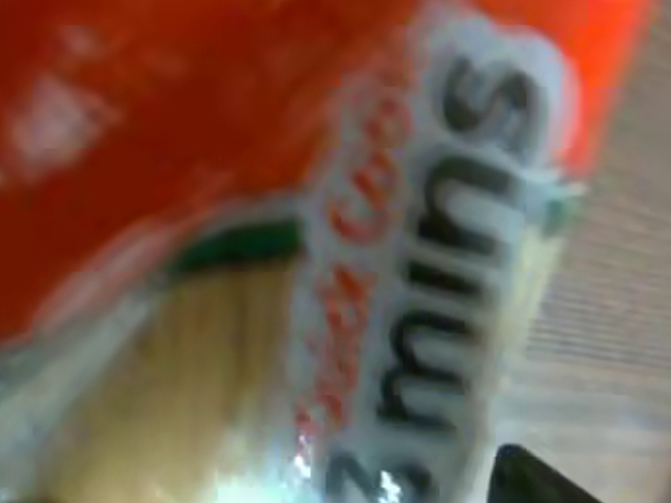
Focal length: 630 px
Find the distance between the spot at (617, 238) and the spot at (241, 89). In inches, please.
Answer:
Just about 4.0 inches.
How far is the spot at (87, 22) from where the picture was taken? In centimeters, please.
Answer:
Somewhere near 7.5 centimeters.
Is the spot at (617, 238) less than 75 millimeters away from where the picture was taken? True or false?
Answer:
false
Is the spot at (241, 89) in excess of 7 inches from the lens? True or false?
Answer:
false
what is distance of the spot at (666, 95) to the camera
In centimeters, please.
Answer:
Somewhere near 13.4 centimeters.
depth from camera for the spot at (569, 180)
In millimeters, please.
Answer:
130 millimeters or so.
